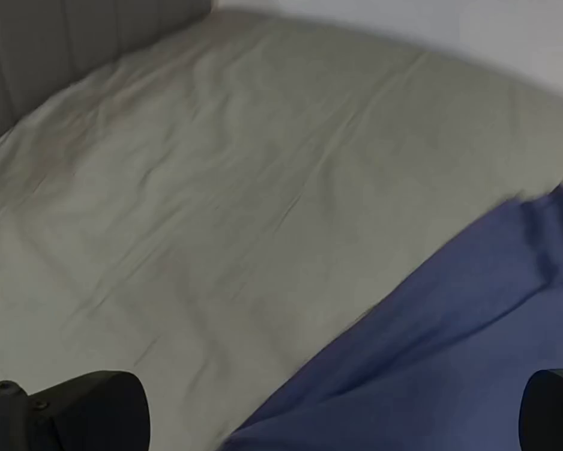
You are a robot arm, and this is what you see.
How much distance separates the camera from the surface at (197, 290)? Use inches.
~12.1 in
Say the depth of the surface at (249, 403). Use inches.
~9.6 in
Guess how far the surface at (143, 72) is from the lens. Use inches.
~23.8 in
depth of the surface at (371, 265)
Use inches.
~13.2 in
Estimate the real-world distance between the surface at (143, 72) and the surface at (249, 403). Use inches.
~24.4 in
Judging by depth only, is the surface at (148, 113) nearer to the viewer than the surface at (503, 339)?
No
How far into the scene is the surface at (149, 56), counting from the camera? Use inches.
~26.4 in
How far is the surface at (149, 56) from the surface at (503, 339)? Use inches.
~32.0 in
